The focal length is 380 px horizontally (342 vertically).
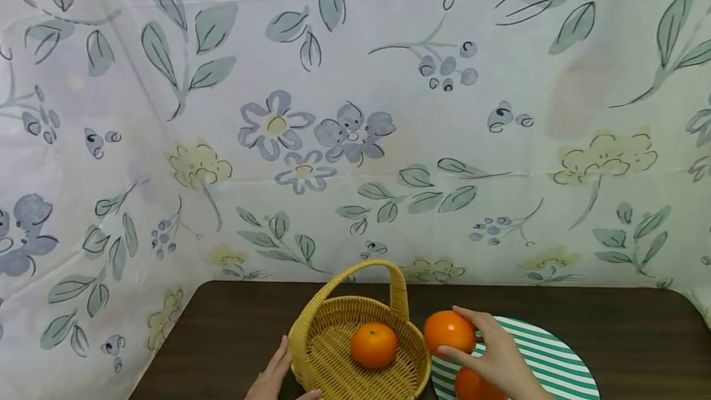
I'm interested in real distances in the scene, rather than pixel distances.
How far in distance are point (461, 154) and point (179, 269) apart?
1.943 ft

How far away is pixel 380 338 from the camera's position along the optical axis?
0.606 metres

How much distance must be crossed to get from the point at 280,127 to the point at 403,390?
48.8 centimetres

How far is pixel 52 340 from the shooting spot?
48.4 cm

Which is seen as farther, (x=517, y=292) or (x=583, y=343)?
(x=517, y=292)

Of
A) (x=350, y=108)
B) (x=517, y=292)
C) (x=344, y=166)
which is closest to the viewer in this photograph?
(x=350, y=108)

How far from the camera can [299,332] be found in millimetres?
482

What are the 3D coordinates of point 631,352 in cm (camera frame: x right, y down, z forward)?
(48.2, 29.6, 65.5)

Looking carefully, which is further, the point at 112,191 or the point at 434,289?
the point at 434,289

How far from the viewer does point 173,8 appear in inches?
18.16

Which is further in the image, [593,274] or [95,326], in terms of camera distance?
[593,274]

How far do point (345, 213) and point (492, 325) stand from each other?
0.992ft

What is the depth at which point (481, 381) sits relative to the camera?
1.731 feet

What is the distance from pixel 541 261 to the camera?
0.708m

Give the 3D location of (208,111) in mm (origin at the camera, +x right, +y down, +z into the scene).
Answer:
(-209, -140, 543)

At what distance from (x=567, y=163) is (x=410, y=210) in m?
0.251

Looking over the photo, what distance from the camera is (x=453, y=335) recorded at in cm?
54.4

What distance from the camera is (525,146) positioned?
1.796ft

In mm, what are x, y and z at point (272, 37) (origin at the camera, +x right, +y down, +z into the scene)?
(-103, -226, 475)

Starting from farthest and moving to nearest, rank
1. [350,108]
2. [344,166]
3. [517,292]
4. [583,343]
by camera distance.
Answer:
[517,292] > [583,343] > [344,166] > [350,108]

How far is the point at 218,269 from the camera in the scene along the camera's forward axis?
2.679 feet

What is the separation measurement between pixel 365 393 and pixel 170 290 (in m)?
0.417

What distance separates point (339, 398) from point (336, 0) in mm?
622
